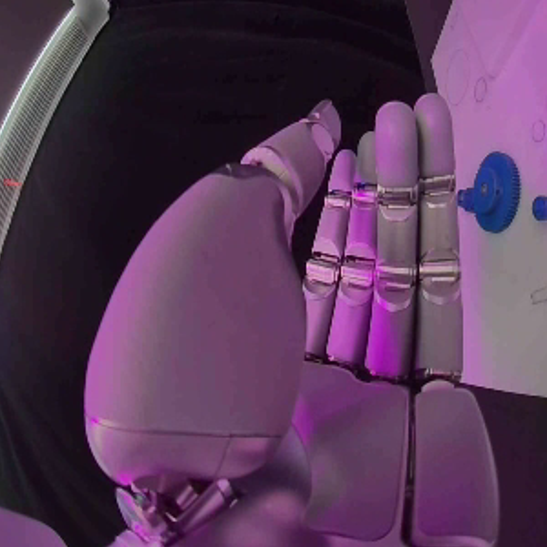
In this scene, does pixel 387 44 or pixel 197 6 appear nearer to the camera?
pixel 387 44

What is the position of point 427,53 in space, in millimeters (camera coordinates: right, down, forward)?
(272, -291, 302)

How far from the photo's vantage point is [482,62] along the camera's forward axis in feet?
0.520

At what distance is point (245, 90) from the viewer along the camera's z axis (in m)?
0.681

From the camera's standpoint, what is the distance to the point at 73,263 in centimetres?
76.0

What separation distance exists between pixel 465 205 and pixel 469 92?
110 mm

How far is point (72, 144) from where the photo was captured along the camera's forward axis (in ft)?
2.785

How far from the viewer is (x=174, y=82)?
0.753m

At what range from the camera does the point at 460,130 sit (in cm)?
22.4

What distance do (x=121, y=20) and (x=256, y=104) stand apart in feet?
3.807

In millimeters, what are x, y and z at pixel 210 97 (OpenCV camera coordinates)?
(-212, -456, 706)

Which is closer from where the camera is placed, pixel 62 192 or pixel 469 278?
pixel 469 278

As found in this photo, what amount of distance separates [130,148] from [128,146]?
0.043 feet

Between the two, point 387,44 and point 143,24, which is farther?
point 143,24

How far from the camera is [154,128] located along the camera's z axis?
0.743 meters

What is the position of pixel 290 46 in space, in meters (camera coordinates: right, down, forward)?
(0.057, -0.597, 0.668)

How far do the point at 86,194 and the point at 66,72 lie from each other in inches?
35.59

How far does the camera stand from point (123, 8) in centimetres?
98.0

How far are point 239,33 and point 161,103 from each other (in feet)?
1.187

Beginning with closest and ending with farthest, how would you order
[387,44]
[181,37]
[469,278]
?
[469,278], [387,44], [181,37]

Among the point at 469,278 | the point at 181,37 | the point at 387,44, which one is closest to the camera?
the point at 469,278

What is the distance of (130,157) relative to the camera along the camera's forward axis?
752mm

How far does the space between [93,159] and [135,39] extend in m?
0.560
